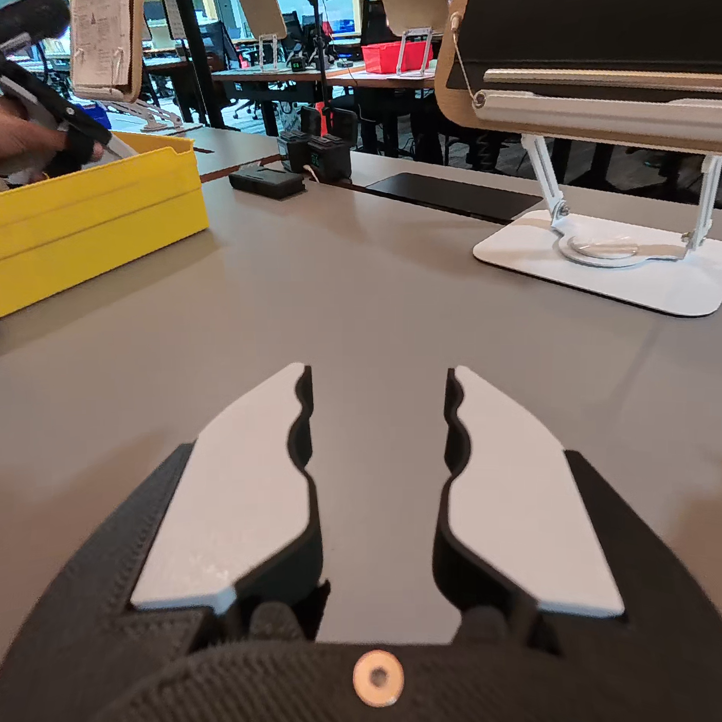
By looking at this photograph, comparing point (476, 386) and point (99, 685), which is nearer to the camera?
point (99, 685)

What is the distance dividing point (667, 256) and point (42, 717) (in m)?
0.497

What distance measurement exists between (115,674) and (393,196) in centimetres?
65.5

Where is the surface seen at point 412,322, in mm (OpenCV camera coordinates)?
(46, -31, 359)

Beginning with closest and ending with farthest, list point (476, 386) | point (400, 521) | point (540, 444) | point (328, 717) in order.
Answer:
point (328, 717), point (540, 444), point (476, 386), point (400, 521)

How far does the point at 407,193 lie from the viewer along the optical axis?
0.637 m

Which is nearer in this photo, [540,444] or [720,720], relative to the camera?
[720,720]

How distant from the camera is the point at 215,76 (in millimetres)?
2845

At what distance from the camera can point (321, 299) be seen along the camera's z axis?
0.404 metres

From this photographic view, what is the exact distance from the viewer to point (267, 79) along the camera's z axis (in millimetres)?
2492

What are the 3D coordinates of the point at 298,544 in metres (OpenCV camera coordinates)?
(-0.011, 0.032, 0.069)

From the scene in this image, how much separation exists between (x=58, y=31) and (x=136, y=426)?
435mm

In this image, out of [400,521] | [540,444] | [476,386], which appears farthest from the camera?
[400,521]

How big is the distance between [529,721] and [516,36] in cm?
42.1

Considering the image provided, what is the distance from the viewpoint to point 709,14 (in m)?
0.251

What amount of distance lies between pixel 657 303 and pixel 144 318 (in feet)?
1.503

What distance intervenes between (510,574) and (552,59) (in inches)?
14.87

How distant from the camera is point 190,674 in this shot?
4.8cm

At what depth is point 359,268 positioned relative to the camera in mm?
451

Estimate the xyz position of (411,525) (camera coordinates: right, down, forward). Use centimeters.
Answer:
(2.7, 8.6, 20.8)

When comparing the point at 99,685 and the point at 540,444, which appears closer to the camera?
the point at 99,685

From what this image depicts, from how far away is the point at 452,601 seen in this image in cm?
7.4

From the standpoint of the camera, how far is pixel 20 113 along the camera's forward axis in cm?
45.5
